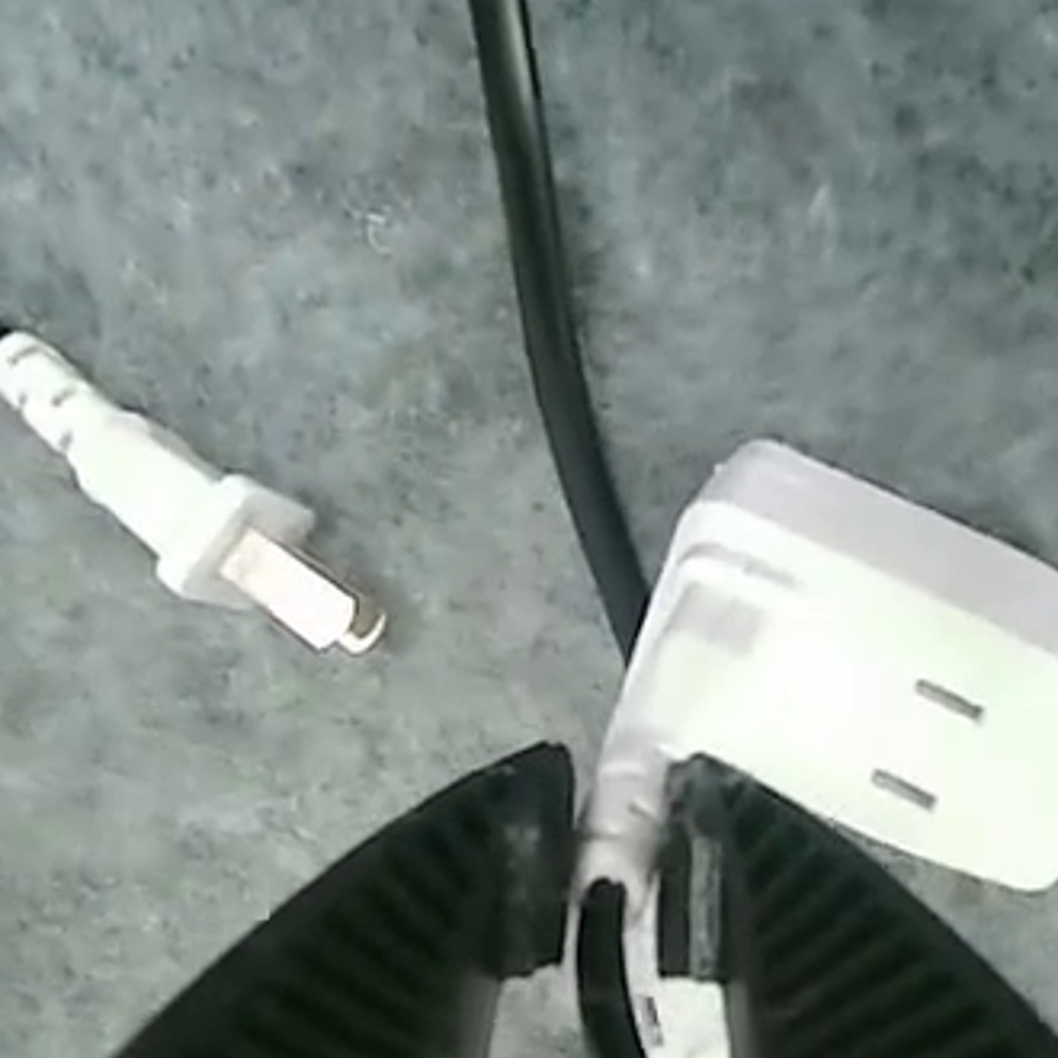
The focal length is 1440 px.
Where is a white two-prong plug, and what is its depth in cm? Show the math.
Pixel: (219, 530)
Opposite edges: (10, 406), (376, 637)
Size in pixels = √((376 - 10)² + (637 - 406)²) = 433 px
True size ≈ 4.8 cm
Distance = focal length × true size / size in pixels = 1440 × 4.8 / 433 = 16.0 cm
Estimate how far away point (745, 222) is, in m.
0.144
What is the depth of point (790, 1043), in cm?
9.9
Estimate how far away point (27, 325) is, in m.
0.171
